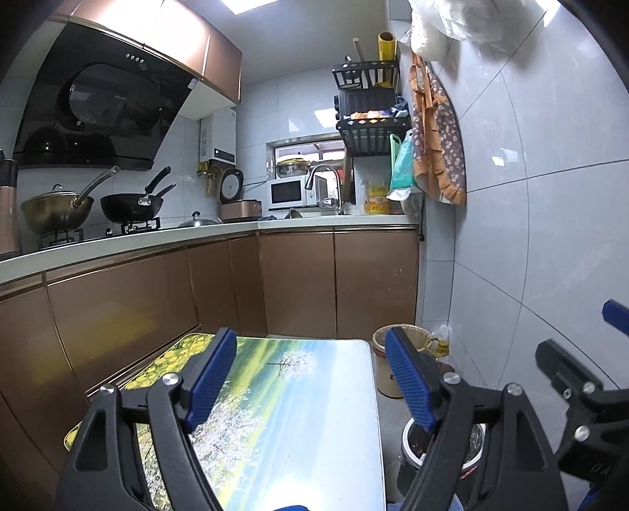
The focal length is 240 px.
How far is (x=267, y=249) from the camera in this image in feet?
4.60

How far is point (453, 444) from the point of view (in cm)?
4.5

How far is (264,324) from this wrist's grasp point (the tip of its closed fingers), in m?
1.41

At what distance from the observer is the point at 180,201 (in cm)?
144.4

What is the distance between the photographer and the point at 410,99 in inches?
35.93

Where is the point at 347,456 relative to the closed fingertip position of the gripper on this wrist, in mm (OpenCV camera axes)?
(55, 259, 152)

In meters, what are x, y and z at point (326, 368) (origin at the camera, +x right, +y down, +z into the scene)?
(0.035, 0.245, 0.536)

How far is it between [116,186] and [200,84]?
0.73m

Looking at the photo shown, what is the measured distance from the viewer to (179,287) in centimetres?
79.2

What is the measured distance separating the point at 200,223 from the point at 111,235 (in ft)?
2.36

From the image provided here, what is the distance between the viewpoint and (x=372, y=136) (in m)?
1.25

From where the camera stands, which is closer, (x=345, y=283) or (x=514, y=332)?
(x=514, y=332)

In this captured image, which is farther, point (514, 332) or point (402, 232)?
point (402, 232)

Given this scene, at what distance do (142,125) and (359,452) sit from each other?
4.913 feet

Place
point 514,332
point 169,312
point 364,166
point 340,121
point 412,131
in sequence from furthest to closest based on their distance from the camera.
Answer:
point 364,166, point 340,121, point 412,131, point 169,312, point 514,332

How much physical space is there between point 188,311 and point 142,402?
0.89 meters

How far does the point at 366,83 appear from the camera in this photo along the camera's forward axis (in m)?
1.19

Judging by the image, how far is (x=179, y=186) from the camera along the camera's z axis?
4.657ft

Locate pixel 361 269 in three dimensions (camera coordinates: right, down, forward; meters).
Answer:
(0.265, 0.024, 1.284)

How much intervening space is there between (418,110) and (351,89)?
0.58 metres

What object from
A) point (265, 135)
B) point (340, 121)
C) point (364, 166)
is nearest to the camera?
point (340, 121)

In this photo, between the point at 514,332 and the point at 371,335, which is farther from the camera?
the point at 371,335

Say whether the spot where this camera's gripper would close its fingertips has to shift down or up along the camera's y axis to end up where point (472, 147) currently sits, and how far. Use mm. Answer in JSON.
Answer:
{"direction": "up", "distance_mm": 449}

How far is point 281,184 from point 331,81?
102.3 centimetres

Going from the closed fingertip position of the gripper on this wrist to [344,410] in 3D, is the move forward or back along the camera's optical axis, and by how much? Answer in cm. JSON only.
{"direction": "forward", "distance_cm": 25.9}

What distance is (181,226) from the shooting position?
1322 millimetres

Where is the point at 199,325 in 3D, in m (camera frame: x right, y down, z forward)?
(-0.458, 0.249, 0.891)
